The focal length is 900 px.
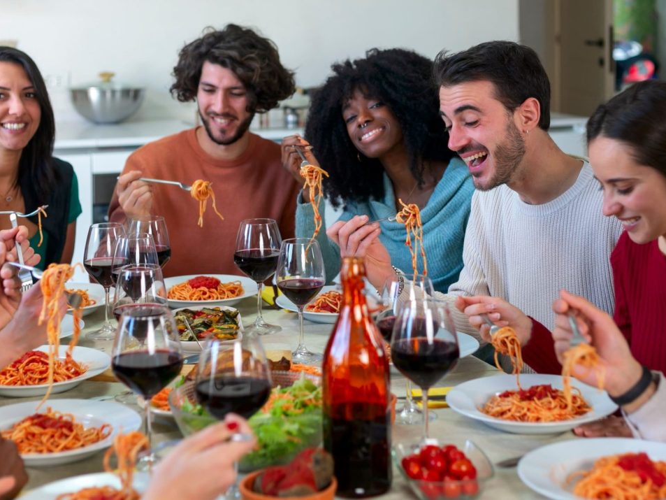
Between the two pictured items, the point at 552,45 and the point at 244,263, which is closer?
the point at 244,263

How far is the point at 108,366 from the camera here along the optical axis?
1.91m

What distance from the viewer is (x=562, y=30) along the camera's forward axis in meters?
7.06

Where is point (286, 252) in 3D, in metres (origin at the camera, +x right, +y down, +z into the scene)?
(-0.11, 0.01, 2.08)

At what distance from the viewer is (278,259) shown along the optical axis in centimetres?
218

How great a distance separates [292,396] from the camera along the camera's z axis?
1.49 metres

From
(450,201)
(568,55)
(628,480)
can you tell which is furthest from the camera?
(568,55)

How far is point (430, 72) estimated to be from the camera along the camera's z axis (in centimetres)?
321

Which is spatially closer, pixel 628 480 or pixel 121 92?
pixel 628 480

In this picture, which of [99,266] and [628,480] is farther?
[99,266]

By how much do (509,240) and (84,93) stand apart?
340cm

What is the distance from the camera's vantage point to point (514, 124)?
246 centimetres

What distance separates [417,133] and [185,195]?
37.8 inches

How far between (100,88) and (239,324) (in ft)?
10.9

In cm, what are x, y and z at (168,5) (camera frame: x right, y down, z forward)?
(-99, -147, 546)

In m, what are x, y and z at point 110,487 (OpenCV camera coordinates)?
(-0.31, 0.33, 1.26)

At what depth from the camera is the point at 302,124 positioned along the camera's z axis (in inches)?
202

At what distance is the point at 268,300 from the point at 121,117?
9.94 feet

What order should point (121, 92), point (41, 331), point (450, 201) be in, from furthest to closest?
point (121, 92) > point (450, 201) > point (41, 331)

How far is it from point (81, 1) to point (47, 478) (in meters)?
4.56

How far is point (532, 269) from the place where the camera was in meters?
2.49

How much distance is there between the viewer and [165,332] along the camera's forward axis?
55.2 inches

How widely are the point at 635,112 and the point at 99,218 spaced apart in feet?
11.9
